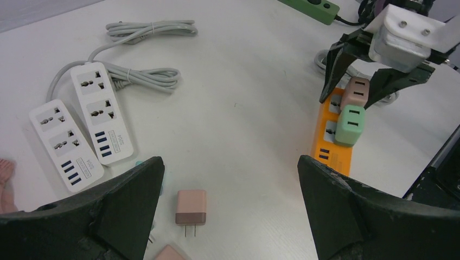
Operator: Which way should I slide the crop box to centre the orange socket strip at (332,154), left or right?
Options: right | left
Robot: right
Operator: Right or left: which direction should I push the green plug at (350,123) to widen its gap from the photo's centre line?
Options: right | left
Robot: right
